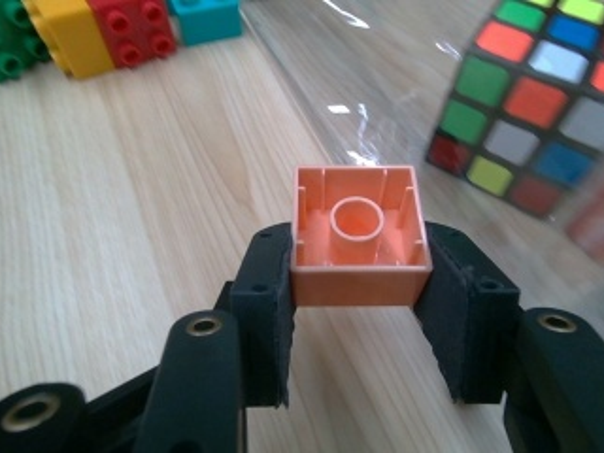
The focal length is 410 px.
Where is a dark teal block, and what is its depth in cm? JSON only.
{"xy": [210, 23], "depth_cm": 20.9}
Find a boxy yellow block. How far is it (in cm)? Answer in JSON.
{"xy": [74, 51], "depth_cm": 18.5}
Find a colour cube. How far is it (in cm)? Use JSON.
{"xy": [548, 99], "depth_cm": 12.9}
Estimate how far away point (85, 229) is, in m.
0.152
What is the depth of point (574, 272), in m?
0.153
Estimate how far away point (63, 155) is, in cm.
17.1
